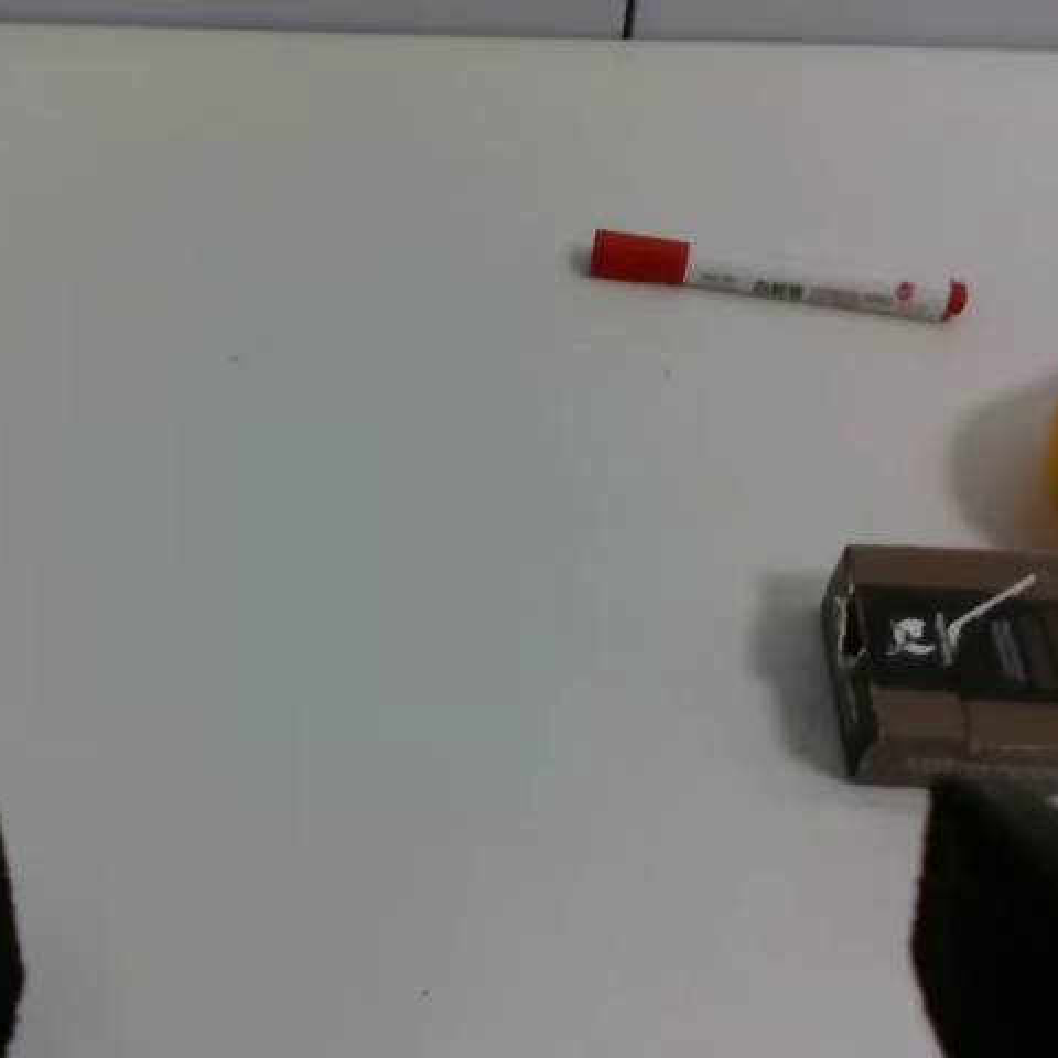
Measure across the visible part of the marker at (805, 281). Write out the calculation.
Actual size ≈ 13.9 cm
Opposite edges: (591, 252), (965, 304)
Apparent size = √((965 - 591)² + (304 - 252)²) = 378 px
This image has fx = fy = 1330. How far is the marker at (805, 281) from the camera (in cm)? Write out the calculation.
Distance from the camera = focal length × actual size / apparent size = 1330 × 13.9 / 378 = 48.9 cm
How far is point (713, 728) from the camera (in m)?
0.410
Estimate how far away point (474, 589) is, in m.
0.438
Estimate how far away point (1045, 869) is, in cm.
9.3
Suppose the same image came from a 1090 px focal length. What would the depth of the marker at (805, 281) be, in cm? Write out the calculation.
Distance from the camera = focal length × actual size / apparent size = 1090 × 13.9 / 378 = 40.1 cm
